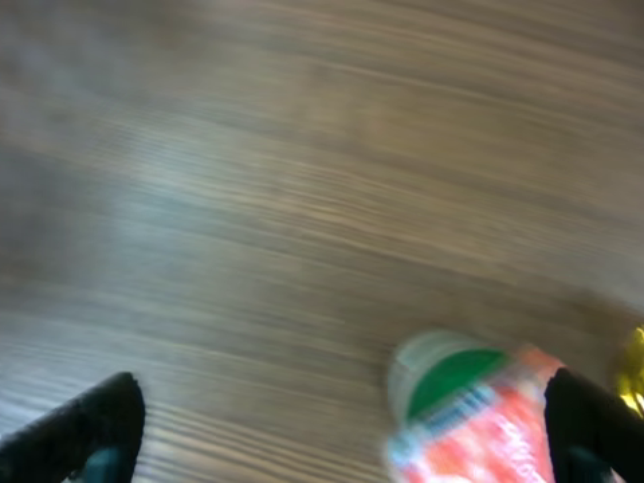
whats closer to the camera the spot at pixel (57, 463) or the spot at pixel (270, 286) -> The spot at pixel (57, 463) is the nearer one.
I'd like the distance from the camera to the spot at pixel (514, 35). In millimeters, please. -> It's 269 millimeters away.
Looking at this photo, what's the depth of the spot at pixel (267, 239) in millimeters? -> The camera is 265 millimeters from the spot at pixel (267, 239).
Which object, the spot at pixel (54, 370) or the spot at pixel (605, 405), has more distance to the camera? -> I'd go with the spot at pixel (54, 370).
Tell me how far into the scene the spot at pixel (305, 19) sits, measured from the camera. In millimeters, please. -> 272 millimeters.
